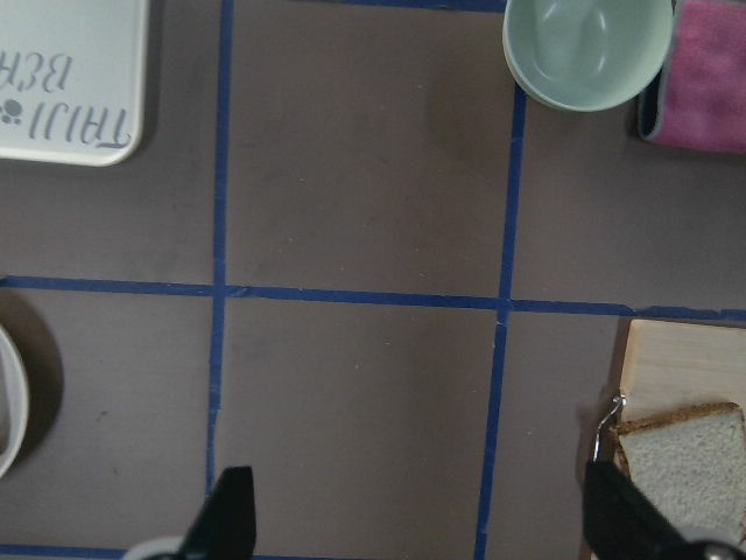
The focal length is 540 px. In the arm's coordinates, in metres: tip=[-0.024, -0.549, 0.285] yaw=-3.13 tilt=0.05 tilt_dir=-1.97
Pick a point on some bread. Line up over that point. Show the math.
Bread: at (682, 455)
Where the gripper would land: (384, 325)
Offset right in the picture: about 0.242 m
Offset up in the picture: about -0.110 m
Picture right, in the arm's axes = (cos(yaw), sin(yaw)) = (cos(-3.13), sin(-3.13)) = (-1.000, -0.012)
Picture up, in the arm's axes = (-sin(yaw), cos(yaw)) = (0.012, -1.000)
Move = offset right * picture right + offset up * picture up = 0.242 * (-1.000, -0.012) + (-0.110) * (0.012, -1.000) = (-0.243, 0.107) m
Target = tip + move = (-0.024, -0.549) + (-0.243, 0.107) = (-0.267, -0.442) m
Distance to move = sqrt((-0.243)^2 + 0.107^2) = 0.266 m
Lined up already (within 0.02 m)? 0.266 >= 0.02, so no
